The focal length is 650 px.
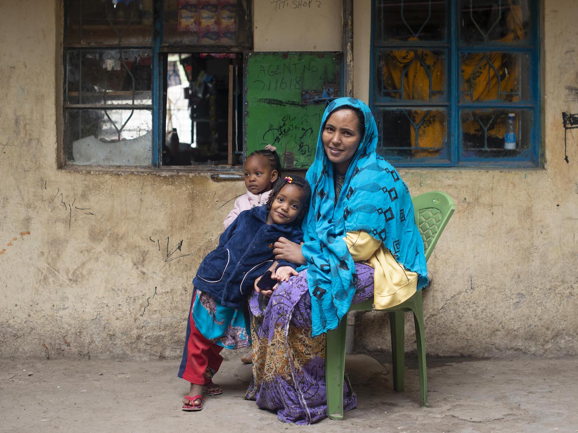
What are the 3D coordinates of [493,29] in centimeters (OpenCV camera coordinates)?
(135, -123, 427)

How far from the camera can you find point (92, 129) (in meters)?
4.32

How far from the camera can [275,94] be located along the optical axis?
4.09 meters

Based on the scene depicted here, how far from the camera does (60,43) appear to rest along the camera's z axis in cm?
420

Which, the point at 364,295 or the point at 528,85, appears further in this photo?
the point at 528,85

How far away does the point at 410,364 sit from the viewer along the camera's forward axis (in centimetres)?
412

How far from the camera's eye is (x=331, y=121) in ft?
10.3

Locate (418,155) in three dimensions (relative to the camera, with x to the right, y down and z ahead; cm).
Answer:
(86, -40, 430)

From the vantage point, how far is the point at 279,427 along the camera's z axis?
117 inches

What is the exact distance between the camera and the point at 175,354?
422 centimetres

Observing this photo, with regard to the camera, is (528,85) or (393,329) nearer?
(393,329)

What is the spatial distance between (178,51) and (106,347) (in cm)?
198

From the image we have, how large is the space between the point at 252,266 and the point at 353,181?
66cm

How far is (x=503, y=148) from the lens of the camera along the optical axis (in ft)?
14.1

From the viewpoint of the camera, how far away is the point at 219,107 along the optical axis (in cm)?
698

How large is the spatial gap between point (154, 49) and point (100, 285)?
1575 millimetres

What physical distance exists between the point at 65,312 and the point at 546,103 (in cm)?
337

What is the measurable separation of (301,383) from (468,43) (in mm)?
2542

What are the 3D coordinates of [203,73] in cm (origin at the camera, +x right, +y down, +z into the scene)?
(-100, -167, 758)

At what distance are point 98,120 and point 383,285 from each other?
7.77ft

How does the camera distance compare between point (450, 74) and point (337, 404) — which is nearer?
point (337, 404)
